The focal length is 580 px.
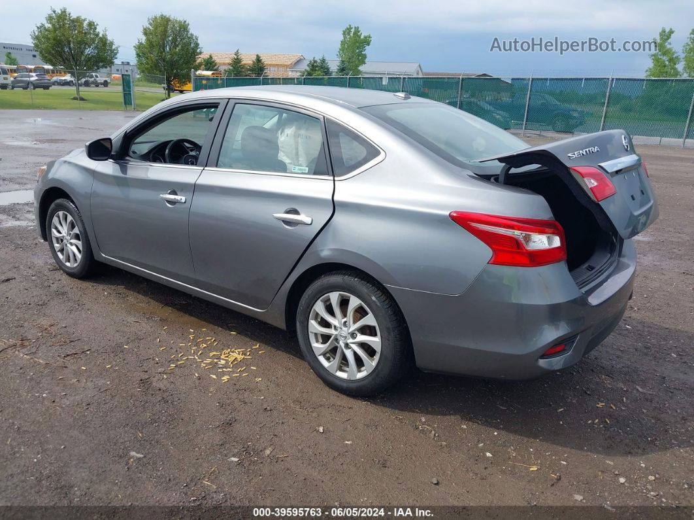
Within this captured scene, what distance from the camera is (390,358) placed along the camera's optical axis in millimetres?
3160

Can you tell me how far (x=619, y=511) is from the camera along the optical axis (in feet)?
8.37

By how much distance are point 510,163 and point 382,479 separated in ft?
5.50

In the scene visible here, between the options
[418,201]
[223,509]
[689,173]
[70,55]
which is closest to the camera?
[223,509]

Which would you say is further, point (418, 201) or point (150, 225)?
point (150, 225)

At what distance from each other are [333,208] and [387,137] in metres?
0.51

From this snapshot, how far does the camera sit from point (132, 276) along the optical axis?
17.6 feet

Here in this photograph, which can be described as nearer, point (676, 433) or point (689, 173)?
point (676, 433)

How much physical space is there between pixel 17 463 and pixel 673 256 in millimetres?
6480

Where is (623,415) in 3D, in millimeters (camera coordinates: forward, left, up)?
(3320, -1579, -890)

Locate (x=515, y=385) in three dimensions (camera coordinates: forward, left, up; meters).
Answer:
(3.65, -1.06, -0.79)

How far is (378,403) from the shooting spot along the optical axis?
3.38 meters

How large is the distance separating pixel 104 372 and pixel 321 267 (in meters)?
1.53

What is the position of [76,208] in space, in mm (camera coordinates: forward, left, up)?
(4906, 2284, 431)

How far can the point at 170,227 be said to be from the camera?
4105 millimetres

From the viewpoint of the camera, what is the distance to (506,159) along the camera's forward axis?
115 inches

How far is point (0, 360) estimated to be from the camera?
3715mm

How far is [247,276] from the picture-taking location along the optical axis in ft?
12.2

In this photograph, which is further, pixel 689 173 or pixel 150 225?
pixel 689 173

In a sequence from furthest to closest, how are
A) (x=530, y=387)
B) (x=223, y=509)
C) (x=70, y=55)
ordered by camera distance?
1. (x=70, y=55)
2. (x=530, y=387)
3. (x=223, y=509)

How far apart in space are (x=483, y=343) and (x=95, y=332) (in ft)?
9.22

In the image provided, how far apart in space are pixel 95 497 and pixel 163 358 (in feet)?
4.42

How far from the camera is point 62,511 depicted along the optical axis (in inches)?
96.9
